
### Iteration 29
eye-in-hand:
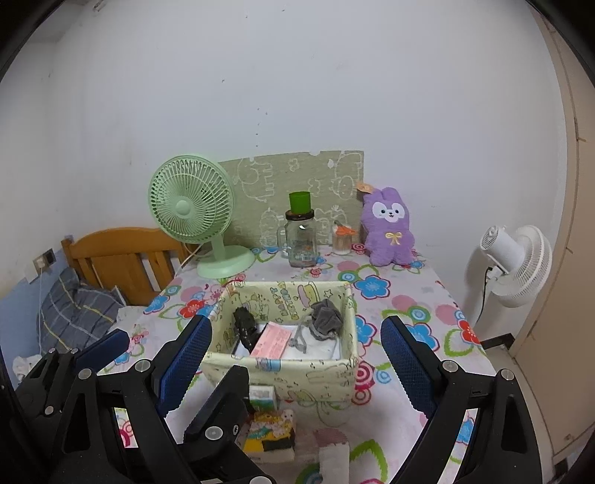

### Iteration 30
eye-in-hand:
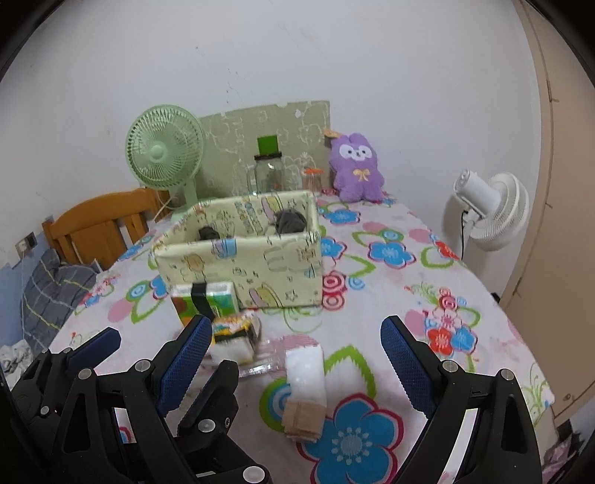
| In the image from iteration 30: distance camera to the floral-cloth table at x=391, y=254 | 354 mm. |
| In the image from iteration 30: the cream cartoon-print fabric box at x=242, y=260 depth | 233 mm. |
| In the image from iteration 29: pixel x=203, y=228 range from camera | 488 mm. |
